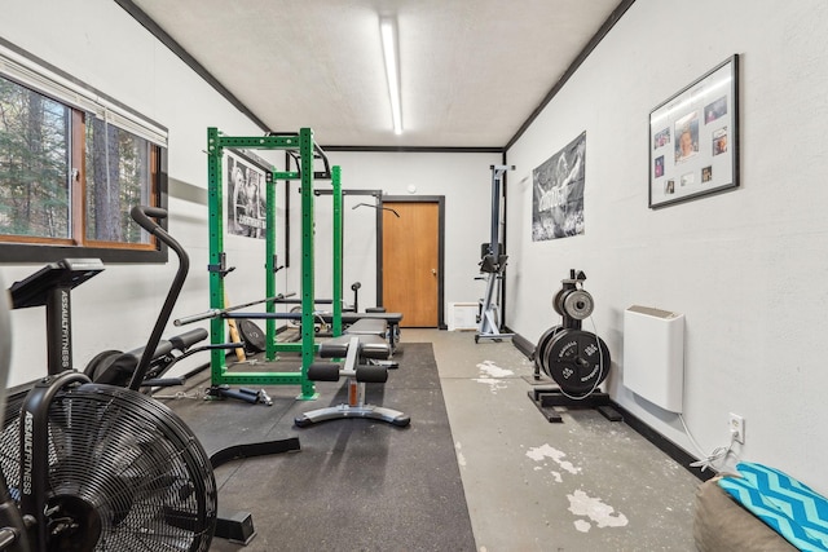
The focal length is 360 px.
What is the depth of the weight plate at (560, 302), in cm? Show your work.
Endpoints: (565, 289), (559, 315)
Actual size: about 20.4 cm
Size in pixels = sqrt((565 - 559)^2 + (315 - 289)^2) = 27 px
Distance from the camera = focal length * actual size / size in pixels = 360 * 20.4 / 27 = 272.0 cm
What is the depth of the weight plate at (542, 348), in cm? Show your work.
Endpoints: (558, 325), (538, 374)
Actual size: about 40.6 cm
Size in pixels = sqrt((558 - 538)^2 + (374 - 325)^2) = 53 px
Distance from the camera = focal length * actual size / size in pixels = 360 * 40.6 / 53 = 275.8 cm
